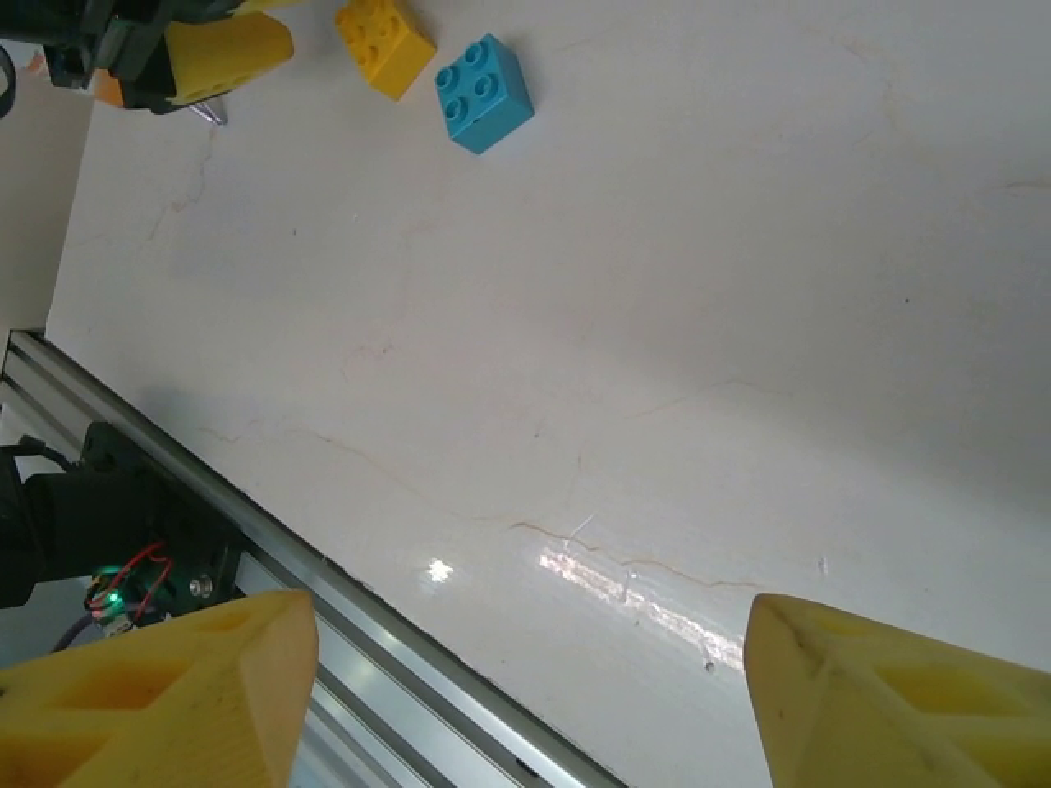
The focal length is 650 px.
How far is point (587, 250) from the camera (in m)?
0.25
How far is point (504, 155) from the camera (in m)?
0.27
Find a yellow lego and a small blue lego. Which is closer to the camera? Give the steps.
Yellow lego: pixel (381, 33), depth: about 29.1 cm
Small blue lego: pixel (483, 97), depth: about 25.2 cm
Depths: 25.2 < 29.1
Answer: small blue lego
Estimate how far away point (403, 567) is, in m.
0.29
